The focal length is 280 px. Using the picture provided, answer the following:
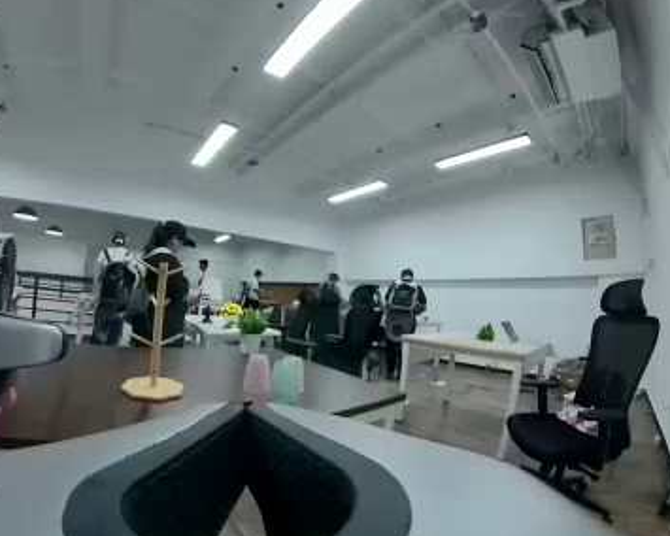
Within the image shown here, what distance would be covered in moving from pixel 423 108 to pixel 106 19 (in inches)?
149.92

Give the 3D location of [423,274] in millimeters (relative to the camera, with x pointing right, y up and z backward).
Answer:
(1621, -121, -5330)

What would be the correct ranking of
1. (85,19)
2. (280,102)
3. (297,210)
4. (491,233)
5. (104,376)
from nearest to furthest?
(104,376) < (85,19) < (280,102) < (491,233) < (297,210)

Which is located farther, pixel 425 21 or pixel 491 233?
pixel 491 233

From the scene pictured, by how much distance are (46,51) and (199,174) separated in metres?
3.092

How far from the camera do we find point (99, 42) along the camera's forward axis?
188.4 cm

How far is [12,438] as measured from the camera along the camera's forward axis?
0.236m

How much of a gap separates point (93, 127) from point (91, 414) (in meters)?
4.945

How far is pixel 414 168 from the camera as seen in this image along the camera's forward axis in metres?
4.896

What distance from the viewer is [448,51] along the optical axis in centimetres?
253.6

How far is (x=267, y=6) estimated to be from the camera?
2.027 m

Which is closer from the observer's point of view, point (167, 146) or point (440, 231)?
point (167, 146)

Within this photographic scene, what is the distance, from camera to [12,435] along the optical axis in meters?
0.239

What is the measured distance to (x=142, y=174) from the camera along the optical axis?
384.2cm

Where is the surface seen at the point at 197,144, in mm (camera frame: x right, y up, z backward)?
(-2254, 2146, -4208)

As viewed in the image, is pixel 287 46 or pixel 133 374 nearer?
pixel 133 374

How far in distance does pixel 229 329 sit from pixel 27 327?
1.981 metres

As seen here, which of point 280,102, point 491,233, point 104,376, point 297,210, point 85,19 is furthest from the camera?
point 297,210

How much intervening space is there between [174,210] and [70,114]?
92.54 inches

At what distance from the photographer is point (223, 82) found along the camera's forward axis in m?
2.956

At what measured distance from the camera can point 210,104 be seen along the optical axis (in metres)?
3.343

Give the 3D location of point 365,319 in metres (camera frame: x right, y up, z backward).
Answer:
(0.203, -0.338, -1.901)

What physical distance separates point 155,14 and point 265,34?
1.131 meters
